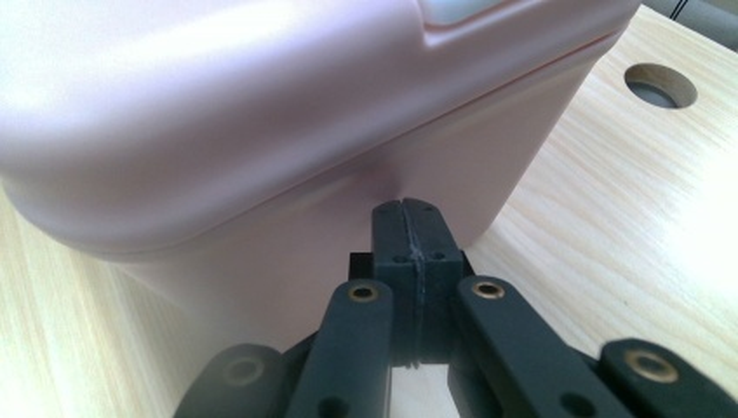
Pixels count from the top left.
camera depth of the spot at pixel (617, 314):
18.9 centimetres
the spot at pixel (181, 347) observed depth:
18.0 centimetres
depth reading for the spot at pixel (543, 384):
4.9 centimetres
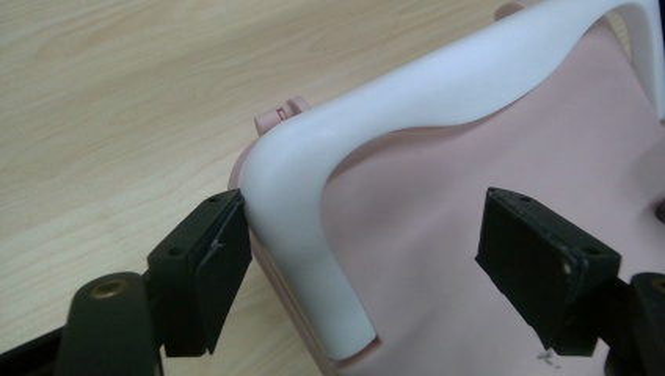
camera depth of the spot at pixel (14, 281):
21.5 centimetres
the spot at pixel (10, 210) observed depth:
21.9 centimetres
depth reading for the spot at pixel (275, 235):
9.5 centimetres
